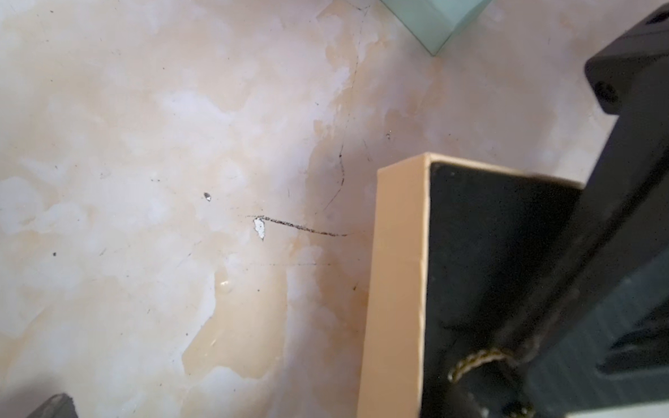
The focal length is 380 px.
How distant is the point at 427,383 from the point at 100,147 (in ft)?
0.39

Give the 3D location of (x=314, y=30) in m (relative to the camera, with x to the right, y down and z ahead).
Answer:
(-0.011, -0.079, 0.179)

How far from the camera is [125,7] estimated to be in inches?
5.50

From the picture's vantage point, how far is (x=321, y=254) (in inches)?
5.53

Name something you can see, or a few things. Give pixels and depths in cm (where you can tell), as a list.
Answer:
- braided gold ring [477,361]
- tan box [392,318]: 10.8 cm

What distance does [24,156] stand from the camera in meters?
0.10

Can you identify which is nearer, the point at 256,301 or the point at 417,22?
the point at 256,301

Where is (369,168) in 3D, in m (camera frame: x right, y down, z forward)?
(0.013, -0.016, 0.164)

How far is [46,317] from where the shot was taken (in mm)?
95

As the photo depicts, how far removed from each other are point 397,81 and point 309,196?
77 millimetres

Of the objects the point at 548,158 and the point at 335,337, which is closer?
the point at 335,337

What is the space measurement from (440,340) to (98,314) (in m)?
0.10

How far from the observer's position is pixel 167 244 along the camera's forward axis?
117 mm

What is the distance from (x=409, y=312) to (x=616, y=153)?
0.06 meters

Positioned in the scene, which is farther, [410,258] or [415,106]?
[415,106]

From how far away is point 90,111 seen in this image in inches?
4.71

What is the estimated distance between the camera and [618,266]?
0.308ft

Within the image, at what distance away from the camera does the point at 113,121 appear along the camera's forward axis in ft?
0.40
